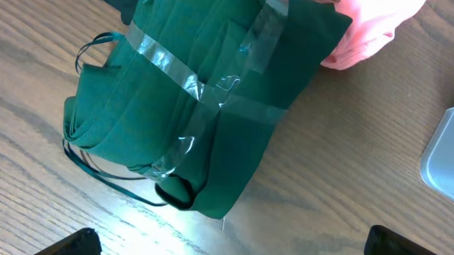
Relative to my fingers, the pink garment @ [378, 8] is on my right.
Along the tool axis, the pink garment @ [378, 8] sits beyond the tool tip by 17 cm.
